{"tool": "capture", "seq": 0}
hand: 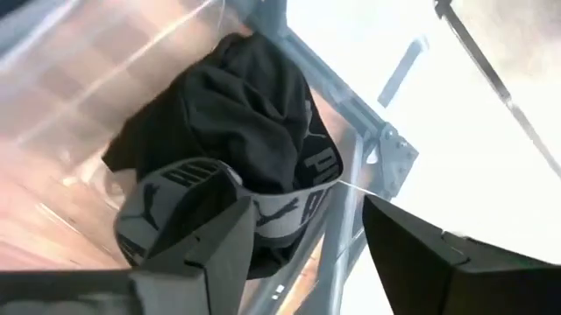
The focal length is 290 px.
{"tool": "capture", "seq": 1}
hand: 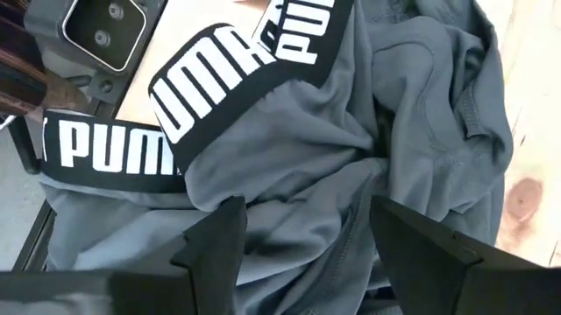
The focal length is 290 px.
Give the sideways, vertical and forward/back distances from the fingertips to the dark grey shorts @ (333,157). right: 0.4 inches, up: 0.4 inches, forward: 1.0 inches
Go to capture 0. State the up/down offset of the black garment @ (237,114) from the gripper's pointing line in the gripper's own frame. up: 0.7 inches
